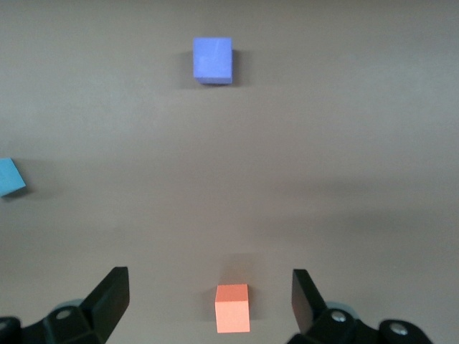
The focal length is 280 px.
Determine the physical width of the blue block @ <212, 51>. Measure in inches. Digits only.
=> 2.4
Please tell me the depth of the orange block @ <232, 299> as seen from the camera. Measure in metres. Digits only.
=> 0.512
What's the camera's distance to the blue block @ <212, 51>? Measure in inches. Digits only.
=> 17.0
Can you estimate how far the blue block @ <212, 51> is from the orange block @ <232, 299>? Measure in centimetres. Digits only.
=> 43.1
